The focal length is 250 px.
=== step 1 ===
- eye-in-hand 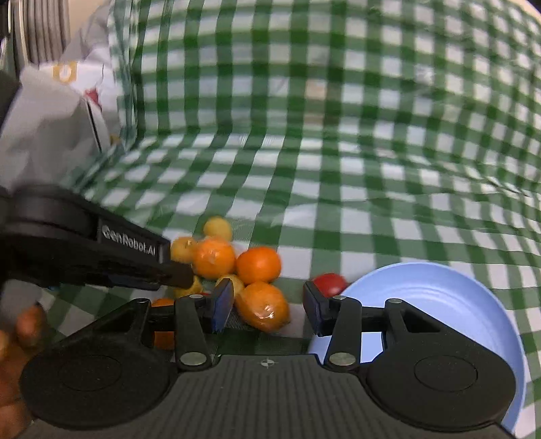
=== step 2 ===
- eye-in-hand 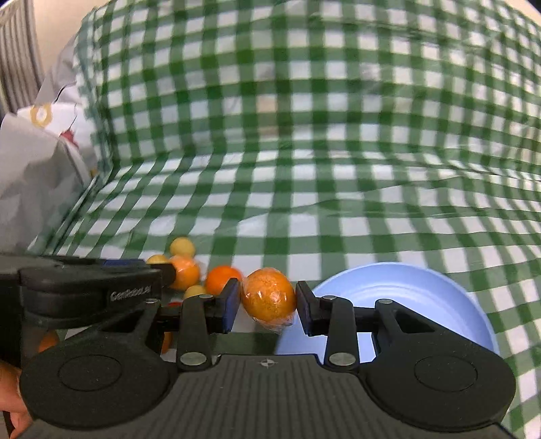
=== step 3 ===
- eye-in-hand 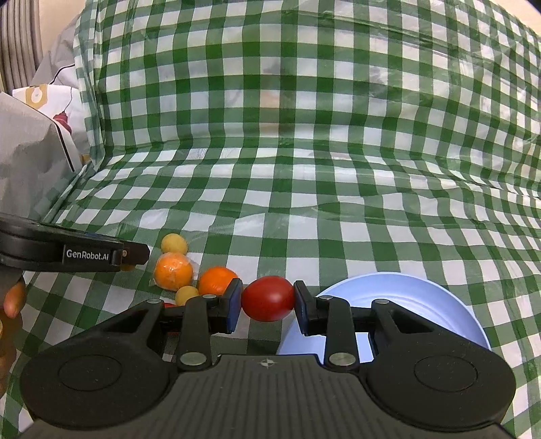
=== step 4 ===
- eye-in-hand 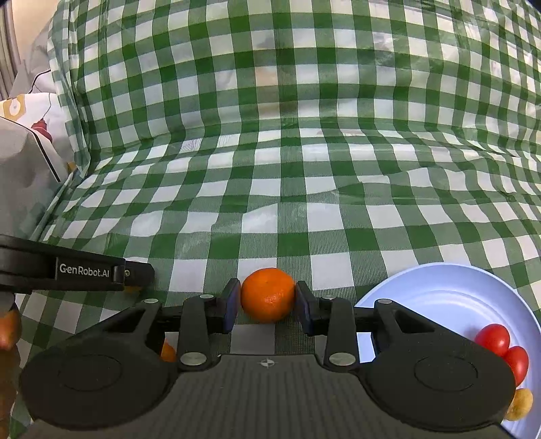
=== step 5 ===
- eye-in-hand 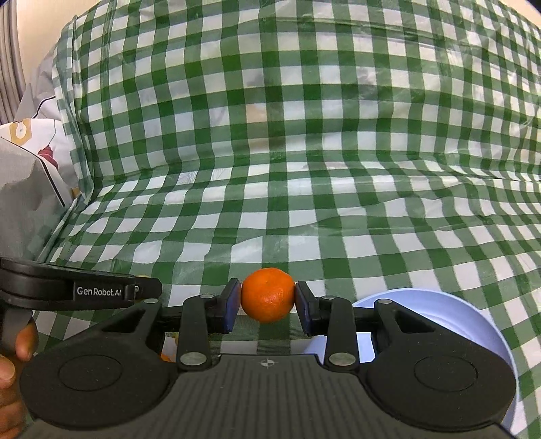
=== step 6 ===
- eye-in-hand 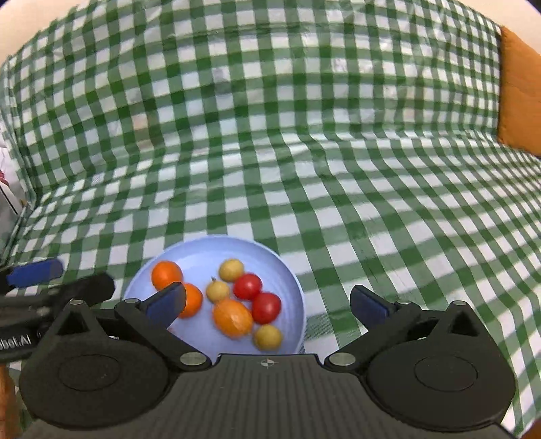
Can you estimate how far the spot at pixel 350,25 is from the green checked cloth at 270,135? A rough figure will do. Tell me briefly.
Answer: Estimated: 308mm.
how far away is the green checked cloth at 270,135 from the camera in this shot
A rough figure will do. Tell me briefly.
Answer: Roughly 498mm from the viewpoint.
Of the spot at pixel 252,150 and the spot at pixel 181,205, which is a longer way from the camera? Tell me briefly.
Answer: It would be the spot at pixel 252,150.
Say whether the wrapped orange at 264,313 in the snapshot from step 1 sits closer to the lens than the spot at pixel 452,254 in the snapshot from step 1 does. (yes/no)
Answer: yes
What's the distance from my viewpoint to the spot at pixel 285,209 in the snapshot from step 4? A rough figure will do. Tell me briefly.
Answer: It's about 242mm away.
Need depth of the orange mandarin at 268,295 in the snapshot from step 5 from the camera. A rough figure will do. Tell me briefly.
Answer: Close to 134mm.
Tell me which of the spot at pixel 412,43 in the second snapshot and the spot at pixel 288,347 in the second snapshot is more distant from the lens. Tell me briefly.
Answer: It's the spot at pixel 412,43 in the second snapshot.
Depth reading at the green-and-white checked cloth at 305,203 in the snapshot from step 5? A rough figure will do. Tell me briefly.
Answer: 327mm from the camera.
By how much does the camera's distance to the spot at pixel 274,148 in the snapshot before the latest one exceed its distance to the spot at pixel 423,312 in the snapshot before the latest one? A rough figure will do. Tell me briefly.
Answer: Around 222mm, I think.
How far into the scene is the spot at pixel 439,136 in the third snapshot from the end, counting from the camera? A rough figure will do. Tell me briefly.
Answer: I'd estimate 322mm.
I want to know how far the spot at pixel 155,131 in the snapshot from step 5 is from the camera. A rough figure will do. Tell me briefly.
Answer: 388mm.
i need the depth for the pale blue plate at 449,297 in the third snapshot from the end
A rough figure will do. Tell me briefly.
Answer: 157mm from the camera.
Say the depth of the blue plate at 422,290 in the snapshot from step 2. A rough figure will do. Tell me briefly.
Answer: I'd say 207mm.
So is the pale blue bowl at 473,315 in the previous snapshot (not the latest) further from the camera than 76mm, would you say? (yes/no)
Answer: yes
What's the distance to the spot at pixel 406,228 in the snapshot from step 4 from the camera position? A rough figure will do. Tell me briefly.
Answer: 214mm from the camera.
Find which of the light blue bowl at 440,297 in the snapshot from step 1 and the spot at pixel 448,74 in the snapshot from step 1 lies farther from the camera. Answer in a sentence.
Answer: That would be the spot at pixel 448,74 in the snapshot from step 1.
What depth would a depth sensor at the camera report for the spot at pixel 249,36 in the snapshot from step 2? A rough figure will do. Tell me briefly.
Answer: Its depth is about 328mm.
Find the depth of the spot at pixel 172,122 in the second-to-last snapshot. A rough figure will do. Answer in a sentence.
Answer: The camera is 383mm from the spot at pixel 172,122 in the second-to-last snapshot.
